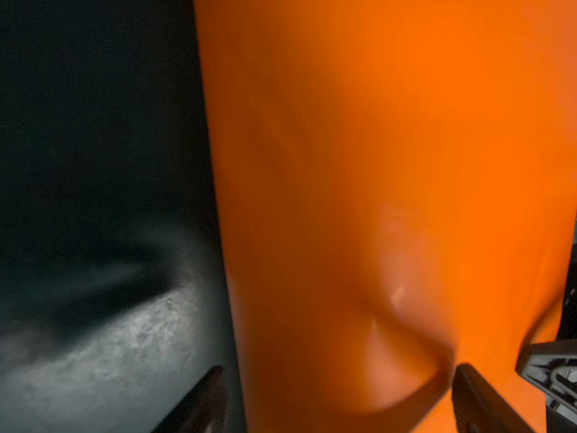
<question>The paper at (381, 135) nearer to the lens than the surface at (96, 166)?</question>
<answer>yes</answer>
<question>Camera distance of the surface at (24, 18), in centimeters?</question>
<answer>9cm</answer>
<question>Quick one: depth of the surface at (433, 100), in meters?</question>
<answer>0.06m</answer>
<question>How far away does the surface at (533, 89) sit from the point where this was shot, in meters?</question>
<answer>0.07m</answer>
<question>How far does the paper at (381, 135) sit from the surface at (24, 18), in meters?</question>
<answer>0.10m</answer>
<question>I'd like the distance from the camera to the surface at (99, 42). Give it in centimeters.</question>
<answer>10cm</answer>
